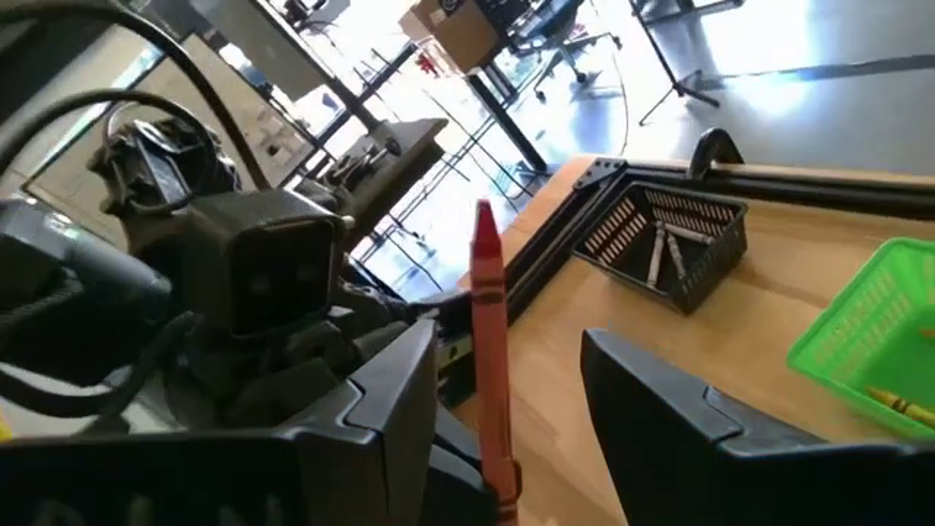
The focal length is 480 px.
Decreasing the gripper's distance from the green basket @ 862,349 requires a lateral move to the right.
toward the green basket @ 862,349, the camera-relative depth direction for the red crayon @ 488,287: farther
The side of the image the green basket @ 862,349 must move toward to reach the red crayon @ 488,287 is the left.
